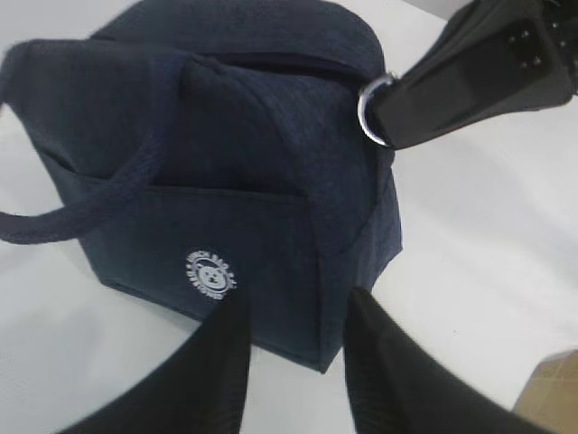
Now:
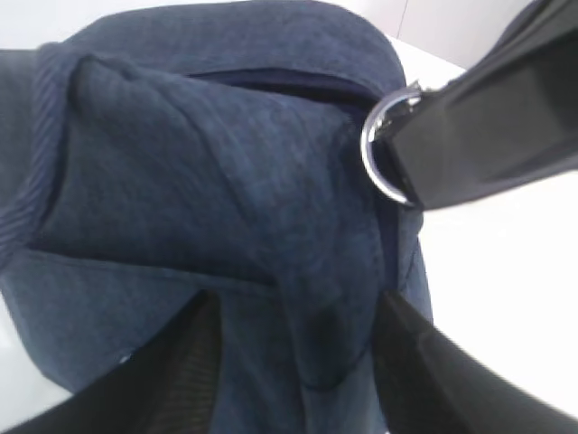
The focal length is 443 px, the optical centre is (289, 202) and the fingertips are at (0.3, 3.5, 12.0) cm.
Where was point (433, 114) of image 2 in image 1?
[400, 94]
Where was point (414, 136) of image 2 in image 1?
[389, 107]
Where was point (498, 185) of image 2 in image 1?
[435, 133]
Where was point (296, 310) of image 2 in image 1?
[317, 210]
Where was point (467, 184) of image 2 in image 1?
[419, 133]
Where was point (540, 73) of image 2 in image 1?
[461, 67]
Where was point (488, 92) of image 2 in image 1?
[431, 80]
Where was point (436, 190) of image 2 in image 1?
[402, 137]
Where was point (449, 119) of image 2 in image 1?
[409, 97]
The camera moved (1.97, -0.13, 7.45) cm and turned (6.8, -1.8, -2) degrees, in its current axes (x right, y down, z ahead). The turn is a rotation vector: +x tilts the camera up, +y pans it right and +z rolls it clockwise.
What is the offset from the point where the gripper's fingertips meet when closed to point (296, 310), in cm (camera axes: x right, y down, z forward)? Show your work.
In image 1: (317, 210)
Lens distortion: small
Without the rotation = (317, 210) rotated by (-6.8, 1.8, 2) degrees = (330, 264)
Disparity in y = 264 − 310 = -46 px
Pixels from centre = 264 − 202 = 62 px
Depth = (focal length × move down − pixels from centre × move ahead) ÷ disparity = (443 × (-0.13) − 62 × 7.45) ÷ (-46) = (-57.59 − 461.9) ÷ (-46) = -519.49 ÷ (-46) = 11.3 cm
Right of the camera = (x − centre x) × depth ÷ focal length = (296 − 289) × 11.3 ÷ 443 = 0.2 cm
Down from the camera = (y − centre y) × depth ÷ focal length = (310 − 202) × 11.3 ÷ 443 = 2.8 cm
From the fingertips = (right, down, depth) − fingertips = (0.2, 2.8, 11.3) − (0.3, 3.5, 12.0) = (-0.1, -0.7, -0.7) cm
Would the fingertips close on that exact spot? yes
